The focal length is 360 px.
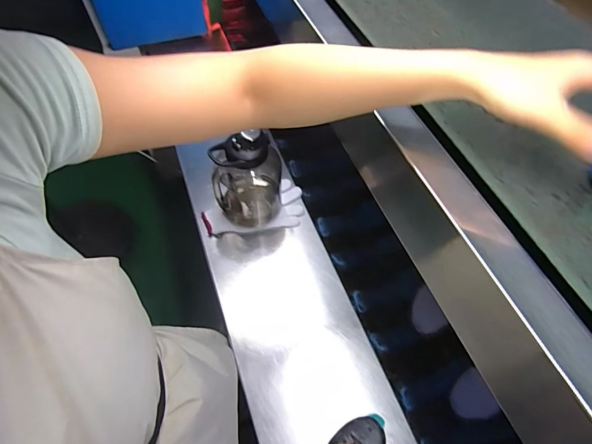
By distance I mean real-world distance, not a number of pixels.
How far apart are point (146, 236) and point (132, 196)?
0.547 ft

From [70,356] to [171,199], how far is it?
4.093 feet

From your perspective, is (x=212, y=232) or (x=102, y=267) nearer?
(x=102, y=267)

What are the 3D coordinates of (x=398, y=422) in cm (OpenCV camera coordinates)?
(16.3, 31.9, 58.0)

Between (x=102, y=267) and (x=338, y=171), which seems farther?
(x=338, y=171)

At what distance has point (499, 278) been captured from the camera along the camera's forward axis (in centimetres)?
28.3

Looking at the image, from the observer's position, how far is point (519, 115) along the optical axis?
27.8 centimetres

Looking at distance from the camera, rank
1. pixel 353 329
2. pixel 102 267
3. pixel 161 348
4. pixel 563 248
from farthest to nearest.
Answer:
pixel 353 329
pixel 161 348
pixel 563 248
pixel 102 267

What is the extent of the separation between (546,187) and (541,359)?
0.395 metres

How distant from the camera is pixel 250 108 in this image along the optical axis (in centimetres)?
32.2

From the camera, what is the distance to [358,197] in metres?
0.872

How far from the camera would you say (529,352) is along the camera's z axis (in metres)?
0.602

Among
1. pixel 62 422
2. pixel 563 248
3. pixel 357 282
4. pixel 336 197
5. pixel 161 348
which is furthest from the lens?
pixel 336 197

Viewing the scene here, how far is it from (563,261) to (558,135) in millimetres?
104

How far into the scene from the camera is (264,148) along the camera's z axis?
24.60 inches

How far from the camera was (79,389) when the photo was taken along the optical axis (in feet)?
0.738

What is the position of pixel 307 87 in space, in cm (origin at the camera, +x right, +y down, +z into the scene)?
(1.0, -11.8, 31.8)

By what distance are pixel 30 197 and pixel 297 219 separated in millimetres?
584

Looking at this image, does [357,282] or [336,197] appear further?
[336,197]

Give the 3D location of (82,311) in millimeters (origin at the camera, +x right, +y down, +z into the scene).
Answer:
(-136, 57, 233)

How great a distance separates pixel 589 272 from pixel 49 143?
0.397m

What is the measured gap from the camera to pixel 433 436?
2.048ft

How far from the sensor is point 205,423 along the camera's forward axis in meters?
0.426
